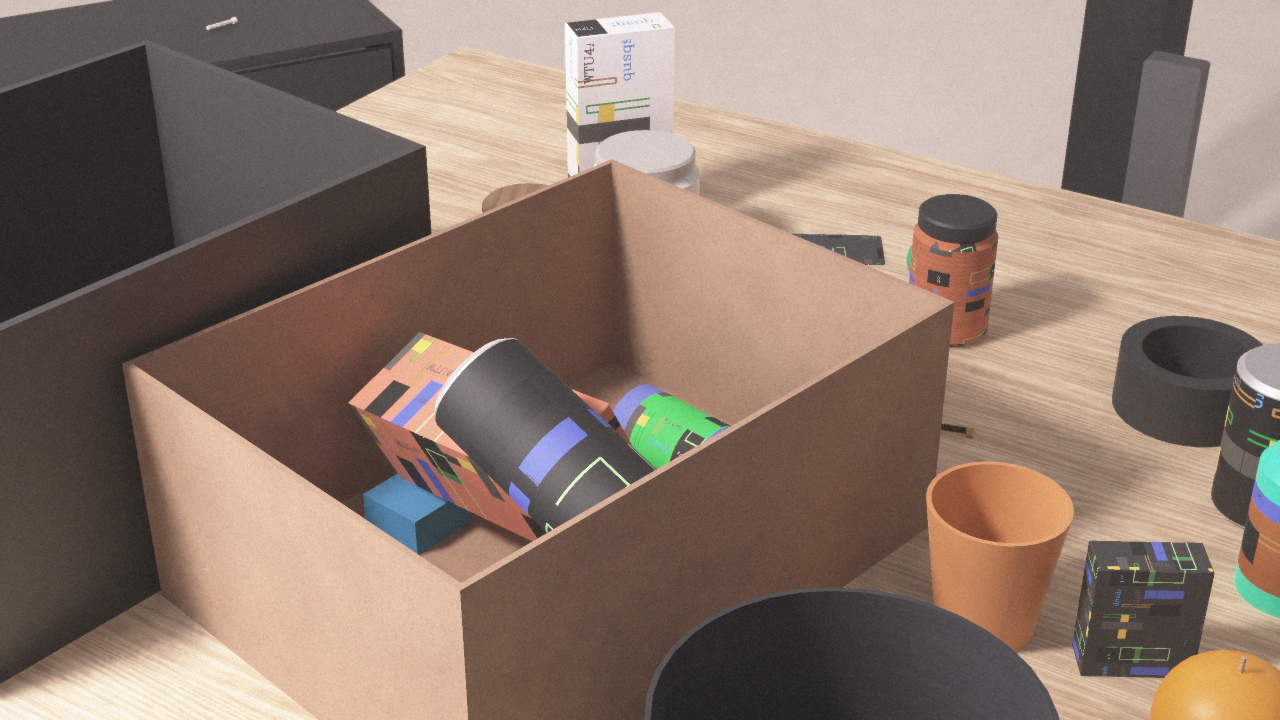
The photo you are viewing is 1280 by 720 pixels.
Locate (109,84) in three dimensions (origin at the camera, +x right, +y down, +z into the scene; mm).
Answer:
(-393, -204, 1320)

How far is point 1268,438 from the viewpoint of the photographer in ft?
3.734

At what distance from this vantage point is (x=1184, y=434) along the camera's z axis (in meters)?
1.263

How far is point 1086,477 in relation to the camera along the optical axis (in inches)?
48.58

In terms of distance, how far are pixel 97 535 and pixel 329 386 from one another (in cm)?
17.4

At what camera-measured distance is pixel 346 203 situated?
44.74 inches

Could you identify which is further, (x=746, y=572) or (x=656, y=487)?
(x=746, y=572)

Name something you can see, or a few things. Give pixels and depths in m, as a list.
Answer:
- can [534,434]: 0.950 m
- box [1141,607]: 1.028 m

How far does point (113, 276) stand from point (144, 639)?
227mm

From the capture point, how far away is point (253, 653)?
1053mm

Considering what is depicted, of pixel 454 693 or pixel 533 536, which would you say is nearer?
pixel 454 693

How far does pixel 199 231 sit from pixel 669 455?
0.449 meters

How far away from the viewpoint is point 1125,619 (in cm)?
103.3

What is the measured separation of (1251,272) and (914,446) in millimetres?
513

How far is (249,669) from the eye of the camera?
1.060m

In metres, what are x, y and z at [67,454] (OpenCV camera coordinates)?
(-0.331, 0.055, 1.030)

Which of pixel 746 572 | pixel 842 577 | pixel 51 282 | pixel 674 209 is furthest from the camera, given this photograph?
pixel 51 282

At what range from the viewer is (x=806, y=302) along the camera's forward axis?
3.888 ft
